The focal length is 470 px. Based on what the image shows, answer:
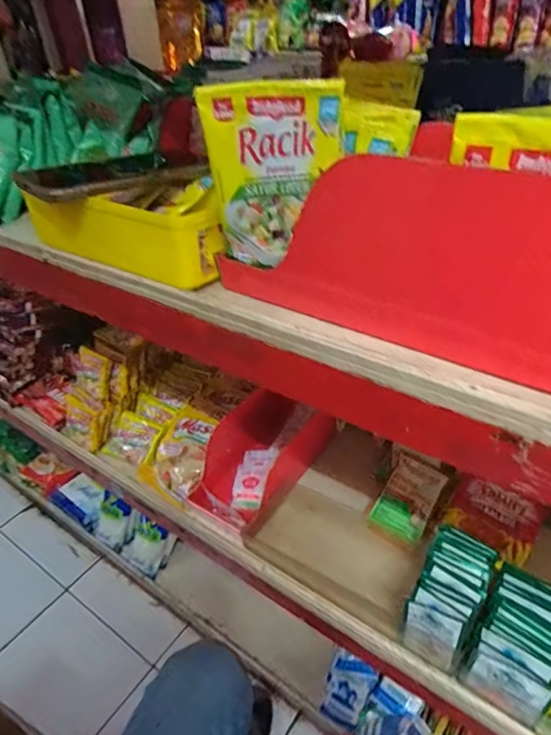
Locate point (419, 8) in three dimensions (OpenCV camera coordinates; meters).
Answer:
(0.455, -1.122, 1.494)

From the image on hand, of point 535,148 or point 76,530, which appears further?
point 76,530

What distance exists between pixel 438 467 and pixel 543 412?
469 millimetres

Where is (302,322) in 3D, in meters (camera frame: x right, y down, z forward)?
(0.020, -0.033, 0.353)

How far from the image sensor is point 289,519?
69.8cm

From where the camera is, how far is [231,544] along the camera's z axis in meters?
0.66

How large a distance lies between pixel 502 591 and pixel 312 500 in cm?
28.0

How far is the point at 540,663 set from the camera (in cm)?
44.9

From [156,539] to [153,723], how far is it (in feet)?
2.04

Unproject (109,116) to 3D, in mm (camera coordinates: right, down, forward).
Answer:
(-218, -333, 656)

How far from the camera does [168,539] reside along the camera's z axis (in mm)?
1097

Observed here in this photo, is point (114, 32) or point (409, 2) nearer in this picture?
point (114, 32)

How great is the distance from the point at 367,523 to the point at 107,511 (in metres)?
0.71

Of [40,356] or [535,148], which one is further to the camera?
[40,356]

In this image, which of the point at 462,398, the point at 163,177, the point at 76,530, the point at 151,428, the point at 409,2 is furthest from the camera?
the point at 409,2

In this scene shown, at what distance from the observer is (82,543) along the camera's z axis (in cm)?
118.2

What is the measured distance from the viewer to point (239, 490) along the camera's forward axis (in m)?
0.72

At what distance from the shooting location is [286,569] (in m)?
0.62

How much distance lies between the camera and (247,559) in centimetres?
64.7

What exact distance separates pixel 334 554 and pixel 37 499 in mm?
924

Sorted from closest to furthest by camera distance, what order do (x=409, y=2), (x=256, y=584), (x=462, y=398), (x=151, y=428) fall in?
(x=462, y=398) → (x=256, y=584) → (x=151, y=428) → (x=409, y=2)

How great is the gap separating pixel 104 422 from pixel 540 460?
2.334 feet

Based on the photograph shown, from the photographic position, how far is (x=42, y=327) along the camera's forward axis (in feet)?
2.98
